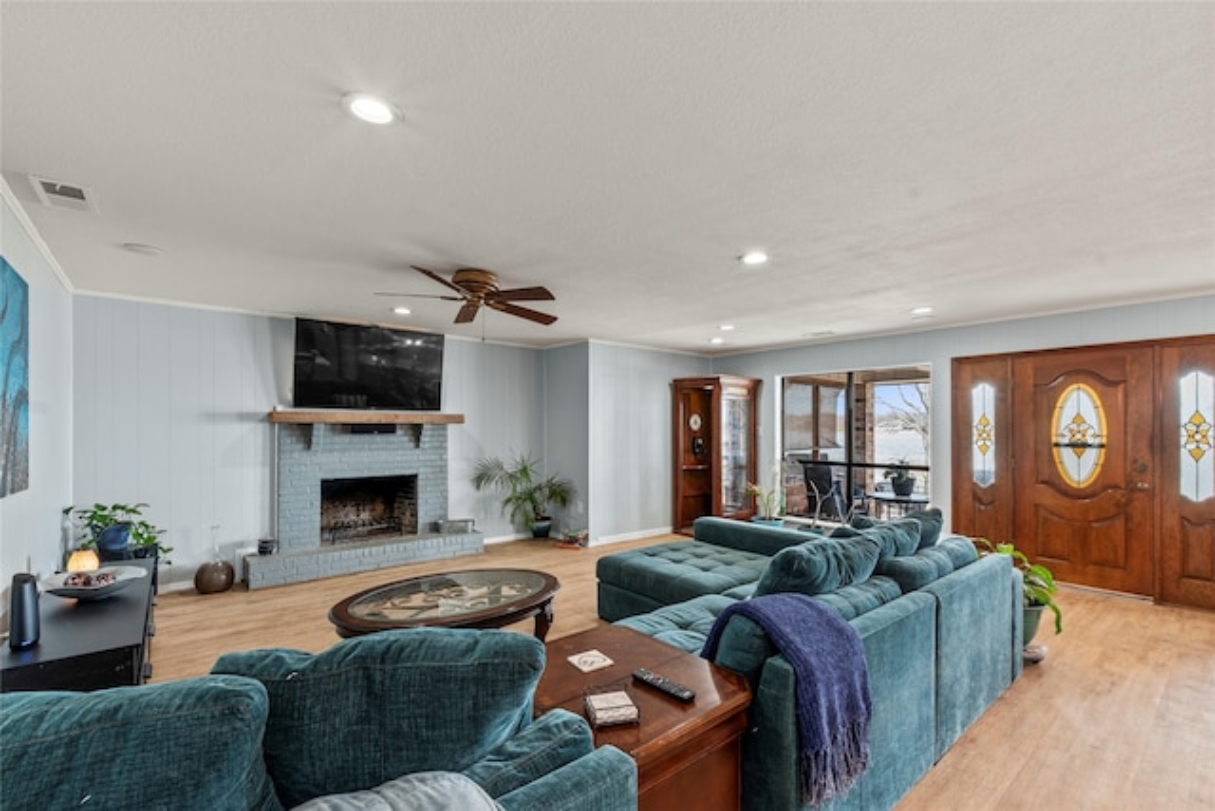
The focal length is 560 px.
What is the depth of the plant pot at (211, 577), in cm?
450.4
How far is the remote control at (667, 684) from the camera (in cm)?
155.8
